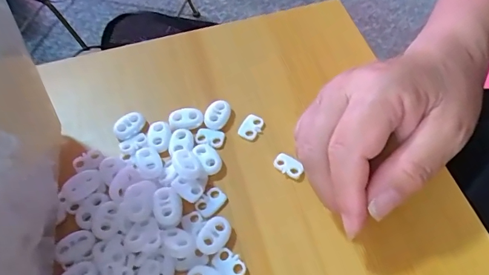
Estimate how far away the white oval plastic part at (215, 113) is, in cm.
26.7
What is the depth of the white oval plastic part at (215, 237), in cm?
22.2
